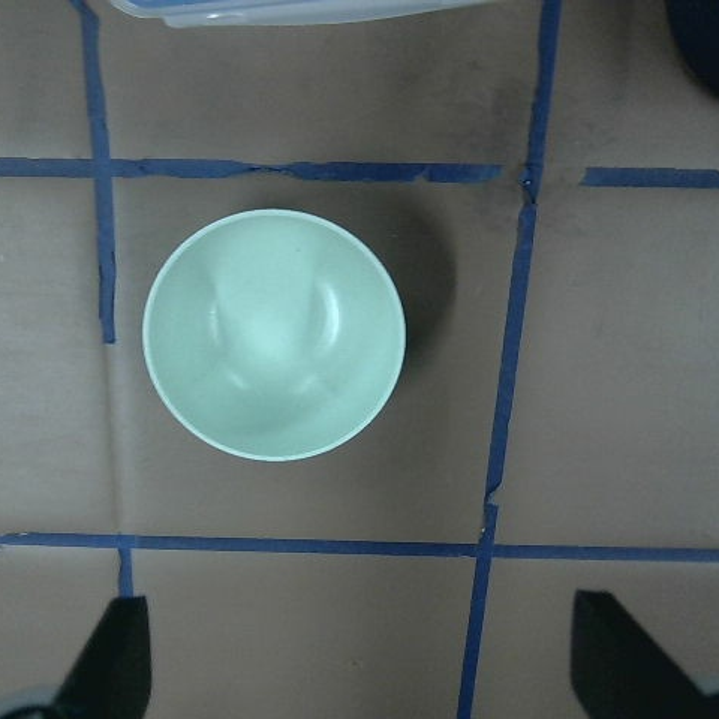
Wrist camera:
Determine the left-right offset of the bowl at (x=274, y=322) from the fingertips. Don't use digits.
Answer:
three centimetres to the left
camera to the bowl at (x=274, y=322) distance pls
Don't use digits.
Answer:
thirty-eight centimetres
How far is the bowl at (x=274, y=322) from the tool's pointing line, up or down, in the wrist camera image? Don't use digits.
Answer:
six centimetres up
